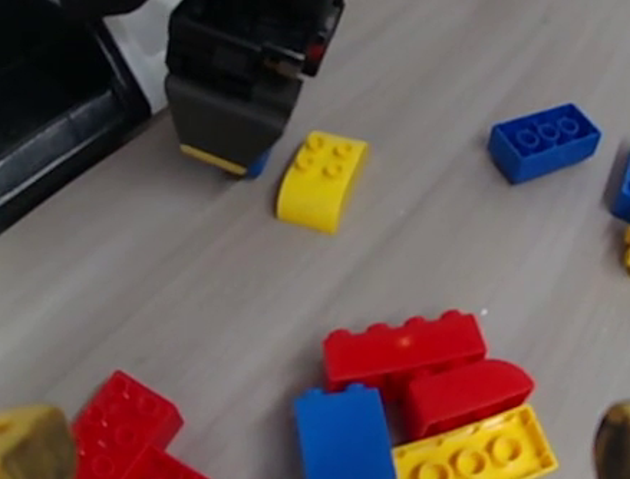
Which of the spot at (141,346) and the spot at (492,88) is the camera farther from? The spot at (492,88).
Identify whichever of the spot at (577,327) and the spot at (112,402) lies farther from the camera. The spot at (577,327).
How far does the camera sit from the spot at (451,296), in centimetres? Around 28.2 centimetres.
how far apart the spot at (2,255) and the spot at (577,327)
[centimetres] Around 30.0 centimetres.
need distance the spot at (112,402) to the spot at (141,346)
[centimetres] Around 4.1 centimetres.
